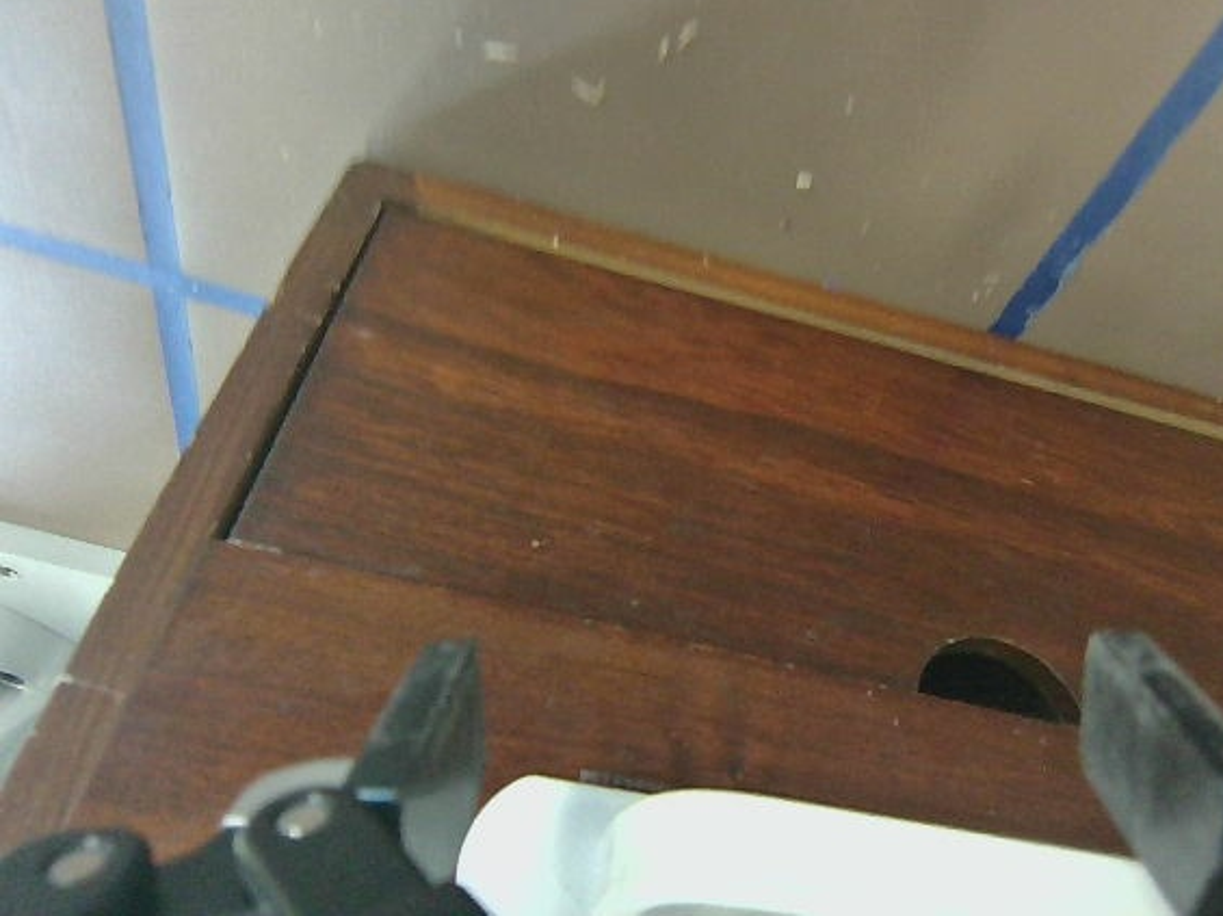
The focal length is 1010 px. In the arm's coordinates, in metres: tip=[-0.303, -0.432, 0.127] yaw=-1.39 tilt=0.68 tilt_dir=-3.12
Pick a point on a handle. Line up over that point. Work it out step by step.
Handle: pixel (866, 865)
Going straight down, the gripper lands at: (829, 134)
Error right in the picture ≈ 0.017 m
Error up in the picture ≈ -0.039 m
Picture right, in the arm's axes = (cos(yaw), sin(yaw)) = (cos(-1.39), sin(-1.39)) = (0.180, -0.984)
Picture up, in the arm's axes = (-sin(yaw), cos(yaw)) = (0.984, 0.180)
Move = error right × picture right + error up × picture up = 0.017 × (0.180, -0.984) + (-0.039) × (0.984, 0.180) = (-0.035, -0.024) m
New position = tip + move = (-0.303, -0.432) + (-0.035, -0.024) = (-0.338, -0.456) m
Distance to move = √((-0.035)² + (-0.024)²) = 0.042 m
Lined up before the move (within 0.02 m)? 0.042 ≥ 0.02, so no
